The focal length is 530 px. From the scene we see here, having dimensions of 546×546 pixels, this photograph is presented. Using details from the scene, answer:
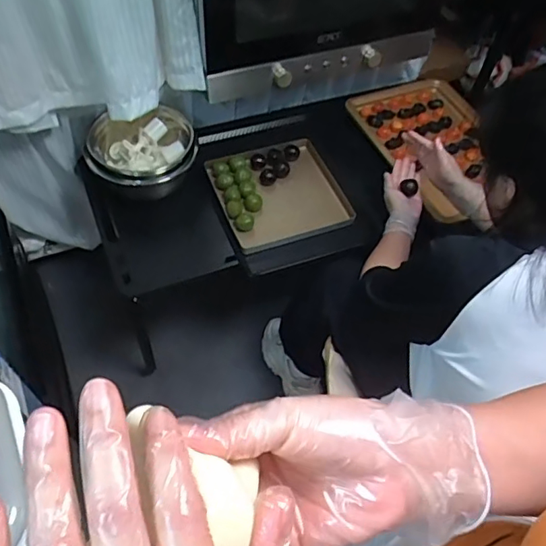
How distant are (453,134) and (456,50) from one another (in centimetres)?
84.1

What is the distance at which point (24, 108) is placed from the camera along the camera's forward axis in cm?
115.5

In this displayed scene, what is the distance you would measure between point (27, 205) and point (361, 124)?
0.984m

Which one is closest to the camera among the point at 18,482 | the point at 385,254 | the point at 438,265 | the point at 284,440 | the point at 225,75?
the point at 284,440

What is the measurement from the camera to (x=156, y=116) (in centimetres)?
135.5

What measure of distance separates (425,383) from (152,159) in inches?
33.01

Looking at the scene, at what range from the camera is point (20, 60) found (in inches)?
43.00

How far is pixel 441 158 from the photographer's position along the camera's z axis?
3.652 feet

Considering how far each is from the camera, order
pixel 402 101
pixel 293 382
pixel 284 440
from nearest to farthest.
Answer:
1. pixel 284 440
2. pixel 293 382
3. pixel 402 101

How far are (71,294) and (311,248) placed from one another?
33.23 inches

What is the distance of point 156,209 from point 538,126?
0.898 metres

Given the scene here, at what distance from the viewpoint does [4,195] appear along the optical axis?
4.562 ft

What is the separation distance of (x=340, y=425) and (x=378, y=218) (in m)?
1.104

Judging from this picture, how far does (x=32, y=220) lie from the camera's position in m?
1.498

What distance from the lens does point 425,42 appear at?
1479 millimetres

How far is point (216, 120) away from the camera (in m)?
1.551

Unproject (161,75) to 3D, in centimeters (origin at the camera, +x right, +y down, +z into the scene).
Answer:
(-27.0, -47.7, 127.8)

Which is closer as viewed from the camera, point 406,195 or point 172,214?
point 406,195

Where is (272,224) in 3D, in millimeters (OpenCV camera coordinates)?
(-1, -116, 1276)

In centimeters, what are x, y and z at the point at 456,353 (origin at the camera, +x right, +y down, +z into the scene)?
(27.9, 12.3, 80.9)

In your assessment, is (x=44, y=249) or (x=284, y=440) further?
(x=44, y=249)

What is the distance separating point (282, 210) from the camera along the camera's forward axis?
4.344 feet

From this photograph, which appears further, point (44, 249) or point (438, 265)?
point (44, 249)
